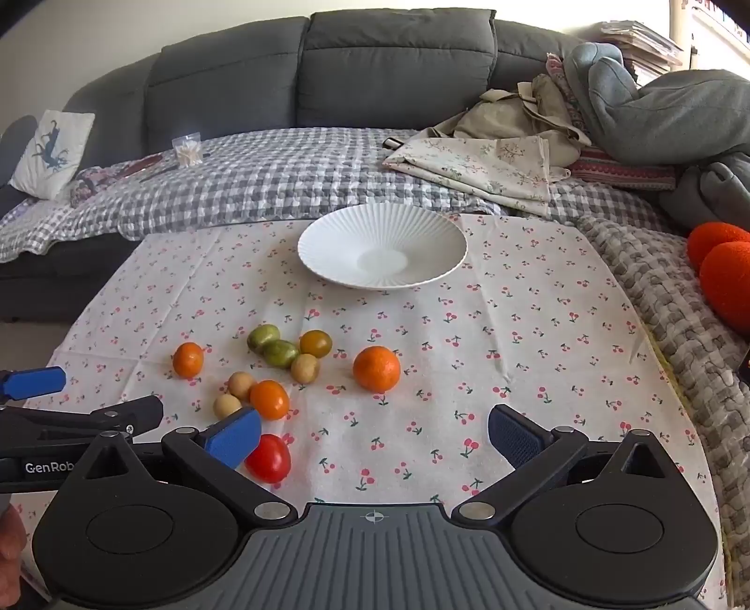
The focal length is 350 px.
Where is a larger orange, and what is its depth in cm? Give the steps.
Location: (376, 369)
Endpoints: (360, 352), (394, 386)
Span in the image = √((394 − 360)² + (386 − 352)²) = 48 px
Physical span ≈ 4.1 cm
Depth = focal length × physical span ÷ span in the image = 350 × 4.1 ÷ 48 = 29.9 cm
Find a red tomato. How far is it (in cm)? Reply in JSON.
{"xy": [269, 462], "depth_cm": 24.0}
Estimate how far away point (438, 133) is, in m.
0.77
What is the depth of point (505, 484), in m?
0.06
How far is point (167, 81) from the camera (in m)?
0.85
